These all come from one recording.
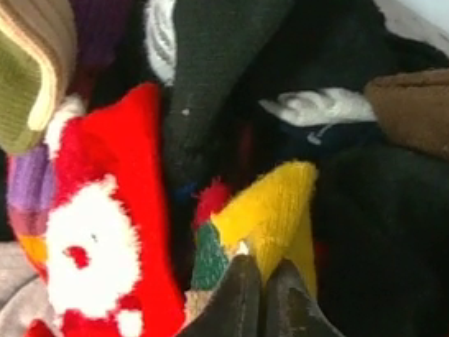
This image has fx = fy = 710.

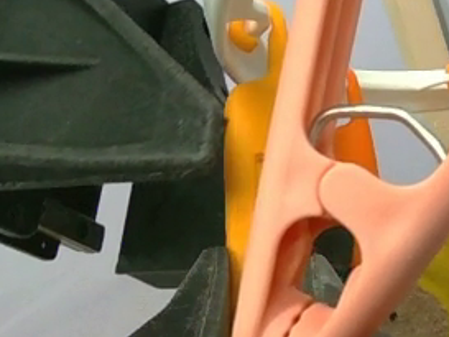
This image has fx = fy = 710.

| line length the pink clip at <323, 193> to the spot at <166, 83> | 2.5 in |
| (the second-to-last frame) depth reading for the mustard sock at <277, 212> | 5.4 in |
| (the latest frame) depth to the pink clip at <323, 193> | 3.9 in |
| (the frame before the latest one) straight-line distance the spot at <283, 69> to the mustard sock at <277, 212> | 2.5 in |
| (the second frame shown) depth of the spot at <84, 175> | 5.9 in |
